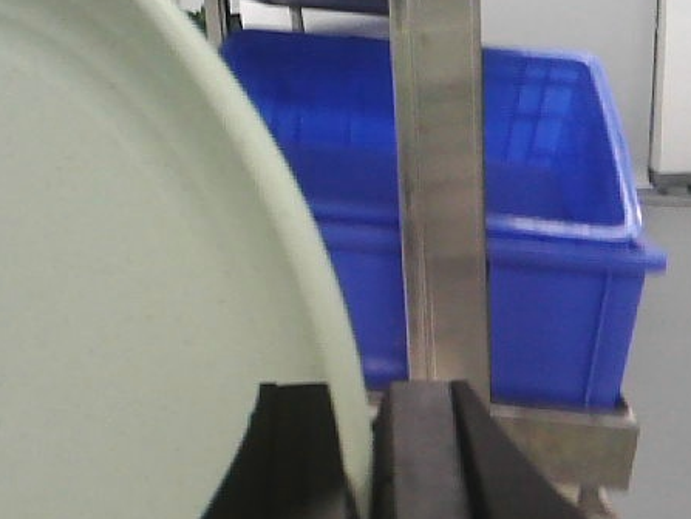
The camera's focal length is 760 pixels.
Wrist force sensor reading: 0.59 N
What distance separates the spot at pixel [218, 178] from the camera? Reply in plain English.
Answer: It's 12.3 cm away.
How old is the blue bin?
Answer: The photo can't show how old the blue bin is.
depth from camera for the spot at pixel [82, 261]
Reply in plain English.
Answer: Around 14.8 cm.
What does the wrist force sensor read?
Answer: The wrist force sensor reads 0.59 N.
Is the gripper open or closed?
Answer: The gripper looks closed, with its dark fingers close together around the edge of the pale green object.
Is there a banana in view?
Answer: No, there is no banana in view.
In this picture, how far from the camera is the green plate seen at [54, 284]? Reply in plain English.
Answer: About 15.2 cm from the camera.
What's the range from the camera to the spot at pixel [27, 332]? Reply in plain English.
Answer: About 15.7 cm.
